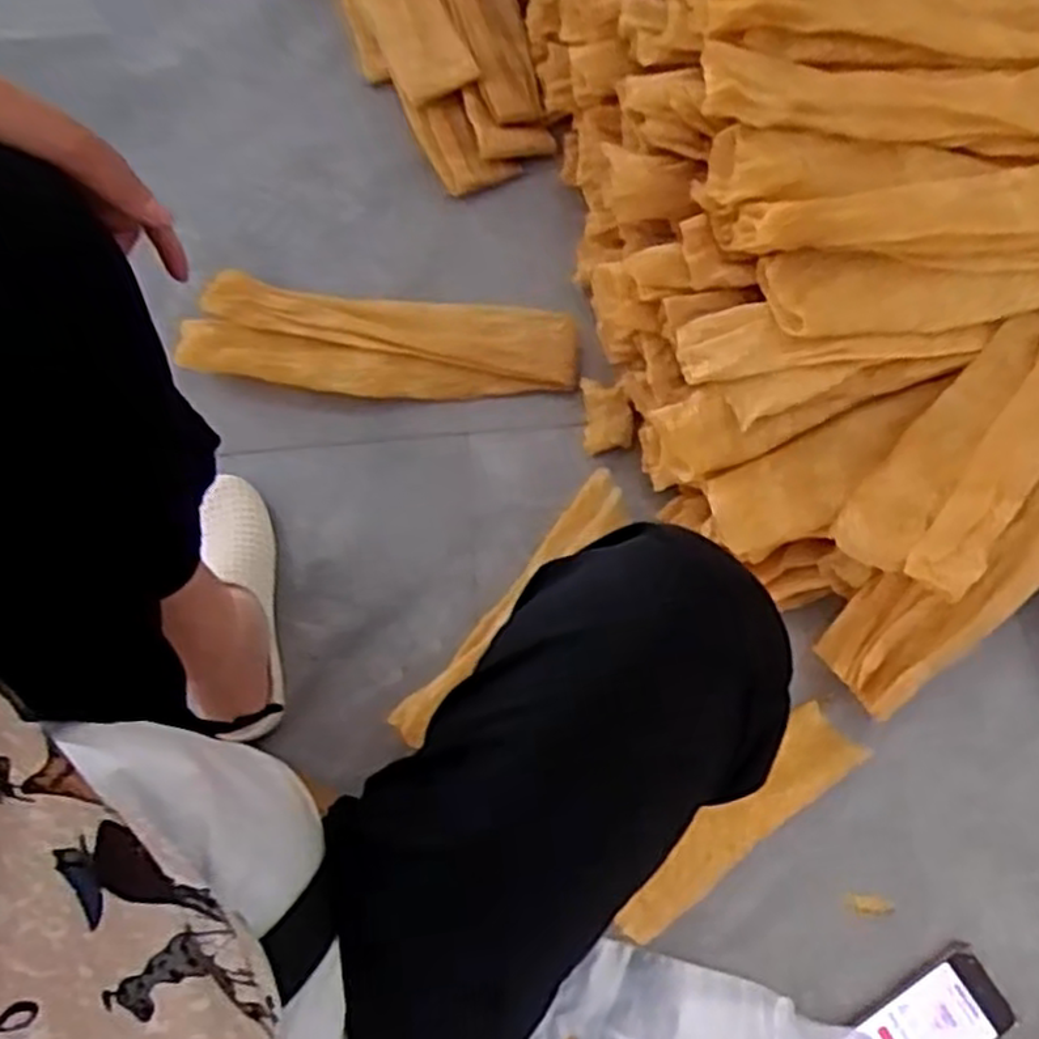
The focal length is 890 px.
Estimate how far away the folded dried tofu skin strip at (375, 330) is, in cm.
88.5
